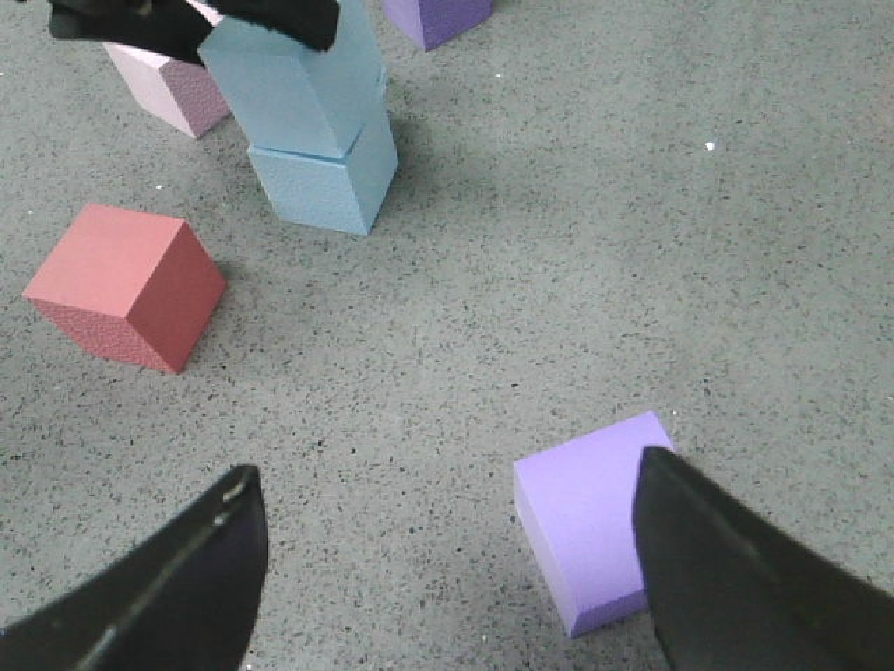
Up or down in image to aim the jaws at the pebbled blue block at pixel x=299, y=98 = up
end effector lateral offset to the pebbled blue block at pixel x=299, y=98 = 7.4 cm left
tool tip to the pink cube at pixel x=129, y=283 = 27.6 cm
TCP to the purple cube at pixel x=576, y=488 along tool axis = 12.7 cm
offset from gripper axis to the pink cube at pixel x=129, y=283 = 15.8 cm left, then 3.1 cm down
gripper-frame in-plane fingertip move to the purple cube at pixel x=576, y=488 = 4.7 cm right, then 8.2 cm down
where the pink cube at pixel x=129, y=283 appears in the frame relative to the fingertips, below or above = above
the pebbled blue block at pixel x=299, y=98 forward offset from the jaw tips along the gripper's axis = 24.9 cm
